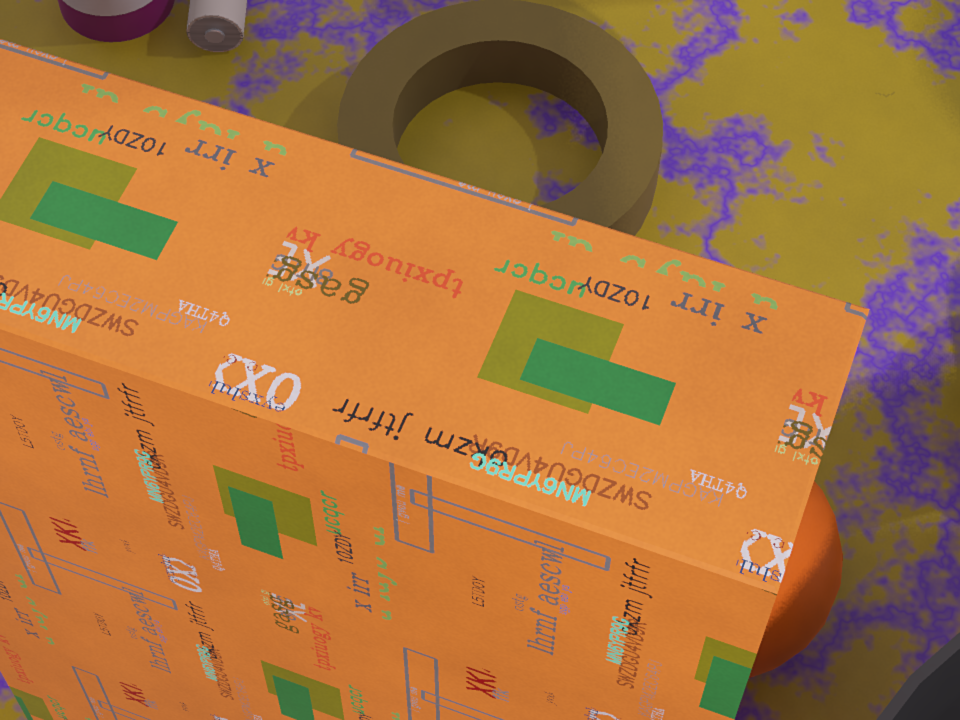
> Checking: how far is the surface at column 368, row 142 from my camera right now?
a) 67cm b) 145cm
a)
> Estimate the camera's range to the surface at column 71, row 659.
a) 15cm b) 27cm c) 88cm d) 48cm
d)
> Where along the depth axis is the surface at column 20, row 665, counting from the camera?
a) 12cm b) 104cm c) 25cm d) 51cm
d)
> Quick one: depth of the surface at column 876, row 700?
a) 129cm b) 87cm c) 40cm d) 59cm
d)
